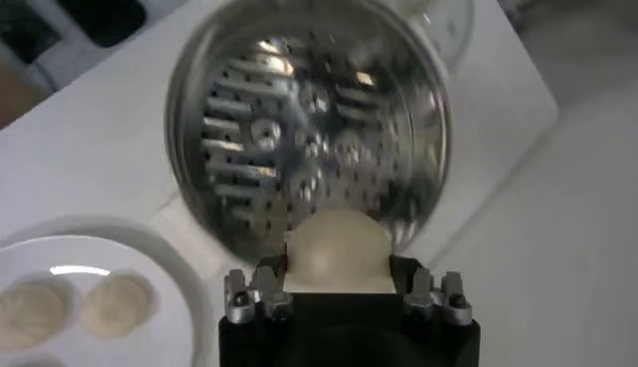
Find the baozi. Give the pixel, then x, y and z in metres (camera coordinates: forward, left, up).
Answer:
(337, 251), at (0.217, -0.010, -0.042)

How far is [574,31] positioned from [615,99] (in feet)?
1.990

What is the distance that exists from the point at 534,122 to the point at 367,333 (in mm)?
740

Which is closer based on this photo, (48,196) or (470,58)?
(48,196)

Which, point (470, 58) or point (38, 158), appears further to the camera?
point (470, 58)

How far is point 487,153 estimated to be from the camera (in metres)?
0.660

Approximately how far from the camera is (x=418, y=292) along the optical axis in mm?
160

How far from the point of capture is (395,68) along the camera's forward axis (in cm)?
41.0

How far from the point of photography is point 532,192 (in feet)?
1.995

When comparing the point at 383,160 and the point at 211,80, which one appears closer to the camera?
the point at 211,80

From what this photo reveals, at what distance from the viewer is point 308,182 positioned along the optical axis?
40.1 cm

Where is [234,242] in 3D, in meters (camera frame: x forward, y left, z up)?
(0.337, 0.090, -0.056)

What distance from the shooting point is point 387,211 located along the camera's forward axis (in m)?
0.385

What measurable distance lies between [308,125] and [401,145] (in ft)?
0.409

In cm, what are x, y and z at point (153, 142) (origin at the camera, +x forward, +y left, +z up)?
(47.3, 24.4, 6.5)

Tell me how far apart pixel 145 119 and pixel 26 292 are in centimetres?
26.8

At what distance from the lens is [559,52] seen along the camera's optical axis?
3.435ft

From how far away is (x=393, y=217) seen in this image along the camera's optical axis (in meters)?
0.374
